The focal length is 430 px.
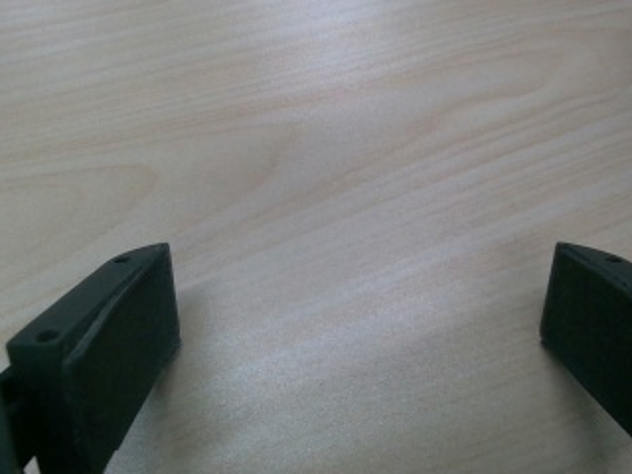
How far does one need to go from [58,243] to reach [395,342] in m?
0.094

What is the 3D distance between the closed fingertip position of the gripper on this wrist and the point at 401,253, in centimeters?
1.3

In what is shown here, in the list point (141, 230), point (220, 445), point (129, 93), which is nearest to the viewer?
point (220, 445)

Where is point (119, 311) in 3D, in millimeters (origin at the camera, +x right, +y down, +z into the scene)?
(-31, 12, 68)

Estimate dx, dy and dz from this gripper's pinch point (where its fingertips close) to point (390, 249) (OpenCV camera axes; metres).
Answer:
(0.010, -0.004, 0.003)

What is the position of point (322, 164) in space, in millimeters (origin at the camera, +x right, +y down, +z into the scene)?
(2, -22, 129)

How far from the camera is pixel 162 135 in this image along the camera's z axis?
0.135 metres

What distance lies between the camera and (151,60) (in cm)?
15.0

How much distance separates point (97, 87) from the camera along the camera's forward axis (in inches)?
5.68

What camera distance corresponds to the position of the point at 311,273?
11.3cm

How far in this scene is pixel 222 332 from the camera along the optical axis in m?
0.106

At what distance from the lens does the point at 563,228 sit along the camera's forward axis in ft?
0.391

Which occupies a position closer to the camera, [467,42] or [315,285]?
[315,285]

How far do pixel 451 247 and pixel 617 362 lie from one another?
0.050 metres

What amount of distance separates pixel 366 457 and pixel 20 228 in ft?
0.359

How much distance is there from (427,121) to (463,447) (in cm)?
9.4

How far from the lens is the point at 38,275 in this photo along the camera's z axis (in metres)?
0.113

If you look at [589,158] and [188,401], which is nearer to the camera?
[188,401]

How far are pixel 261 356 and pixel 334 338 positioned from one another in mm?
18

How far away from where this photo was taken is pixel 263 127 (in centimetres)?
13.6

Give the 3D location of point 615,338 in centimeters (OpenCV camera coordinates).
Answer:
(5.1, 1.7, 7.3)

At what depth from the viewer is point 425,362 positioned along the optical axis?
4.02 inches

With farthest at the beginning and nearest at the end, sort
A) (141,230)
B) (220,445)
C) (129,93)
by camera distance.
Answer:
(129,93)
(141,230)
(220,445)

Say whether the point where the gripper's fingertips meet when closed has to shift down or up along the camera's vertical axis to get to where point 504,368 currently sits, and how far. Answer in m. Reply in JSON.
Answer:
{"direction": "down", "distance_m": 0.024}

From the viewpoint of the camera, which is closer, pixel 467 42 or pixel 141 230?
pixel 141 230

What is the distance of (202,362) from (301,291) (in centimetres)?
2.9

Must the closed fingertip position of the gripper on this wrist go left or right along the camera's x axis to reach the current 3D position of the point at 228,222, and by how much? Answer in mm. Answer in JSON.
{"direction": "left", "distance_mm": 35}
